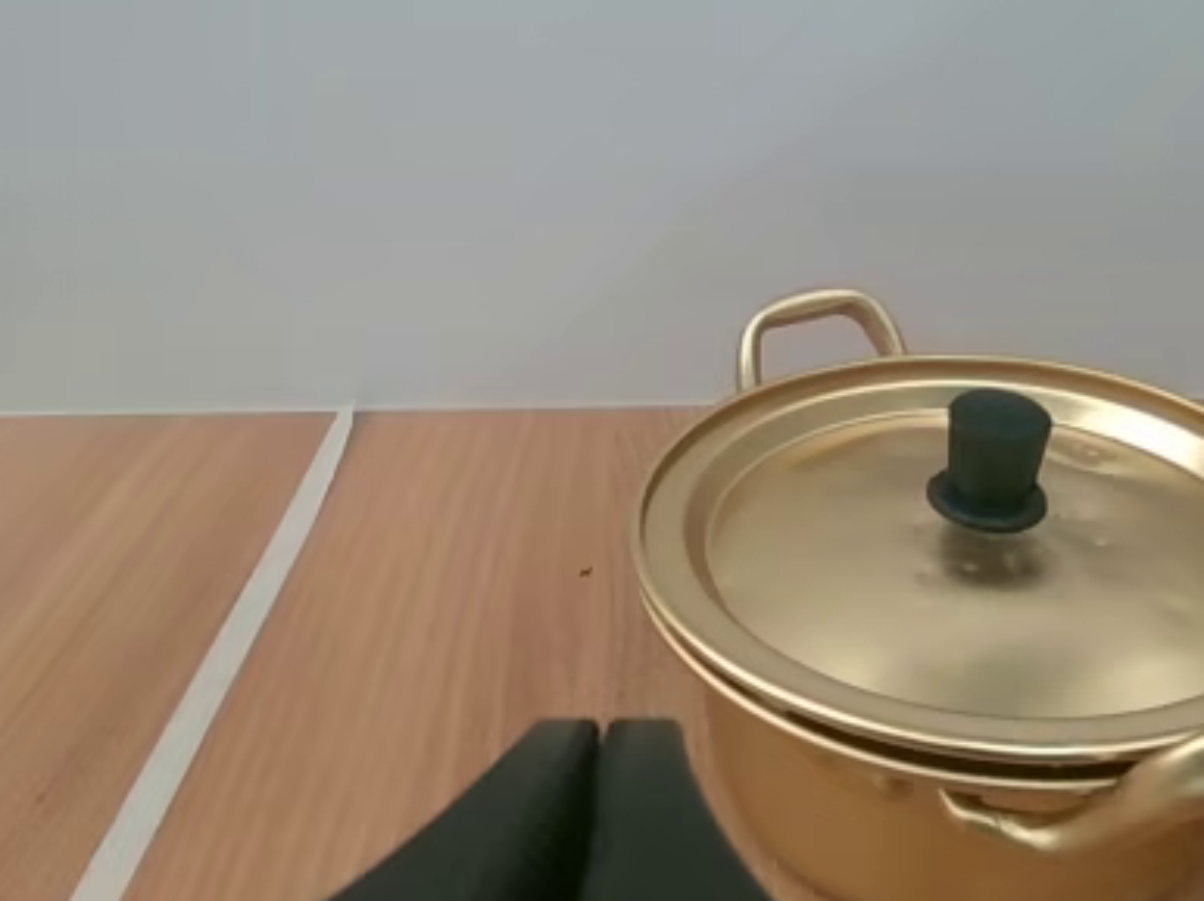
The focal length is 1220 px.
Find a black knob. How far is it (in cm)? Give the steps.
Position in the image: (987, 491)
Opposite edges: (986, 531), (996, 391)
Size in the image = sqrt((996 - 986)**2 + (531 - 391)**2) = 140 px
Real size ~ 3.2 cm
Distance = focal length * real size / size in the image = 1220 * 3.2 / 140 = 27.9 cm
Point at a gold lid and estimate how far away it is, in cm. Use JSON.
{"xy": [1196, 584], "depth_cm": 26.4}
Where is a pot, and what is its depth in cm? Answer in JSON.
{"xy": [1009, 615], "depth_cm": 25.2}
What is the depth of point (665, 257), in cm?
46.3
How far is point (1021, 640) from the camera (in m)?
0.246
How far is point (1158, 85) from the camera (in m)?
0.432
